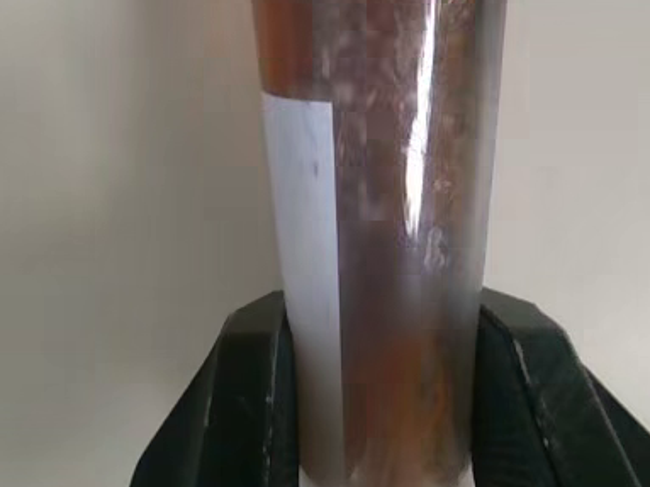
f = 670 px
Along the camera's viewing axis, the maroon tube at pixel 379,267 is 6.9 cm out.
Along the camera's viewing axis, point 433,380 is 7.6 cm out.
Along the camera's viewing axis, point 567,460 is 6.2 cm out.
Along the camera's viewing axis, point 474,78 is 6.7 cm out.
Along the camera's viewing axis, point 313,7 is 6.3 cm out.
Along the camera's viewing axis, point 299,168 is 7.0 cm out.
